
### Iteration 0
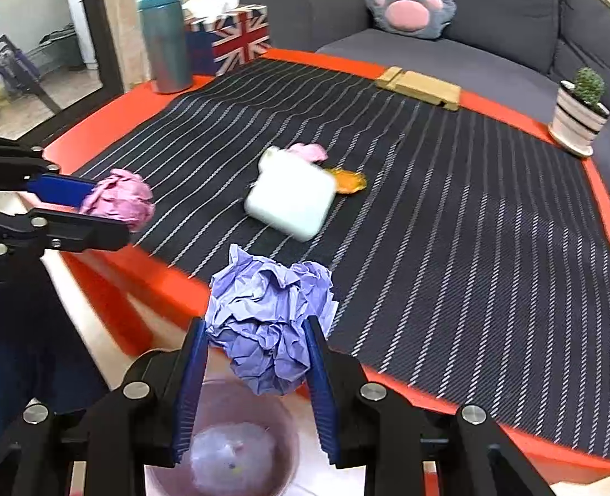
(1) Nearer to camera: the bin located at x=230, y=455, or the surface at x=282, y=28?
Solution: The bin located at x=230, y=455.
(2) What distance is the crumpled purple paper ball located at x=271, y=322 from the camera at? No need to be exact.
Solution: About 4in.

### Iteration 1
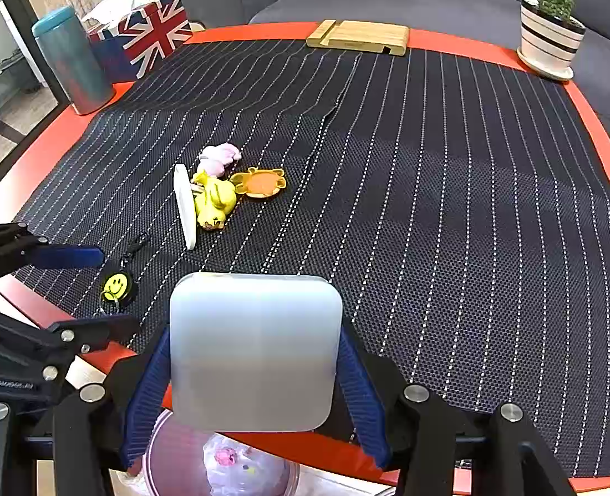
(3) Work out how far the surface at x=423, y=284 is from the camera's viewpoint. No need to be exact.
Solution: About 8in.

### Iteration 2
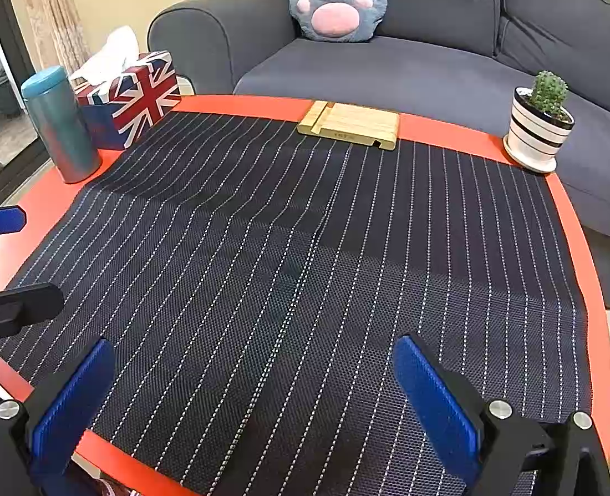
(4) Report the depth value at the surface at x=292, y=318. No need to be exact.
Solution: About 10in.
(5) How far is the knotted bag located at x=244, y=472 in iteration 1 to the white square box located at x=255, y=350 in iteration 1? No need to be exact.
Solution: About 21in.
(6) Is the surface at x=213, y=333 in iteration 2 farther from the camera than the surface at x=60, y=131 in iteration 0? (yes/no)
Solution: No.
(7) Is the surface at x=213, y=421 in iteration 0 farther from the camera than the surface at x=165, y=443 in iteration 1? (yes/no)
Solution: Yes.
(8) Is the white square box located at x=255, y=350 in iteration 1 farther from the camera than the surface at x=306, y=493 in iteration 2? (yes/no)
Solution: No.
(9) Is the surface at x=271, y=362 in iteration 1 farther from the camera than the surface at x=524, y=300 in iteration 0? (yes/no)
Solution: No.
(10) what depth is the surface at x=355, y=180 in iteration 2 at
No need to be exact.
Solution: About 14in.
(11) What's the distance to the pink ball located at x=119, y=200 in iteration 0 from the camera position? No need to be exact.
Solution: About 6in.
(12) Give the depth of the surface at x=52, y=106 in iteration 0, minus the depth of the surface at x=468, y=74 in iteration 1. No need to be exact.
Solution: 37in.
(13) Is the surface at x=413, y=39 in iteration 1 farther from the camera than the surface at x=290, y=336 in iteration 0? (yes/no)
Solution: Yes.
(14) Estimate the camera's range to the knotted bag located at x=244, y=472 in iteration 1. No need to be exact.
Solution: About 19in.
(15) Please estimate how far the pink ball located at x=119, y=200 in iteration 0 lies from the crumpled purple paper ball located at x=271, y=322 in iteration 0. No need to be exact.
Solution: About 4in.
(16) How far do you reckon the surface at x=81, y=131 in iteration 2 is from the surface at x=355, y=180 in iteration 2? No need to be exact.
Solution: About 14in.
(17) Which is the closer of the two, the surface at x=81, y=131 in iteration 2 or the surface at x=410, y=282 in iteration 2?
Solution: The surface at x=410, y=282 in iteration 2.
